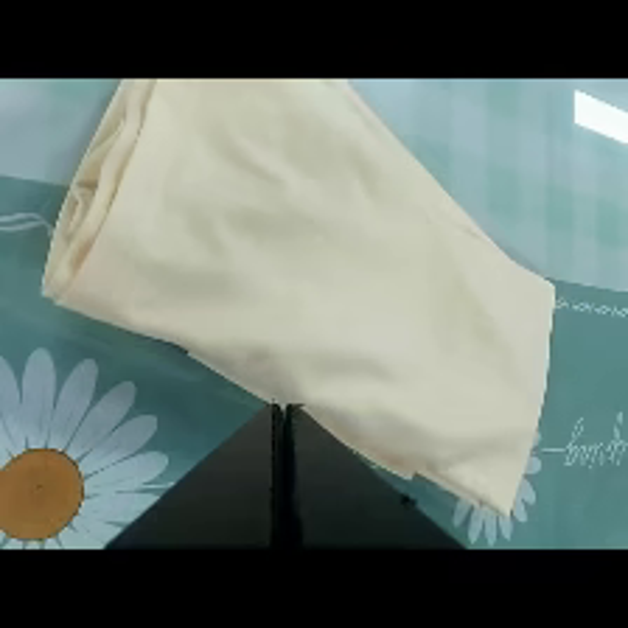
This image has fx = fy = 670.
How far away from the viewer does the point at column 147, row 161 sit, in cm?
about 31.7 centimetres
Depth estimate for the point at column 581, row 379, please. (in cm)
about 54.9 centimetres
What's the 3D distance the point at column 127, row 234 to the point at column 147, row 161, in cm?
about 3.9 centimetres
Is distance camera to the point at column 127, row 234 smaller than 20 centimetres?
no
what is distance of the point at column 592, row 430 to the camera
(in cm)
about 55.4 centimetres
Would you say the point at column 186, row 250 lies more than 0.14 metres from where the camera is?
yes
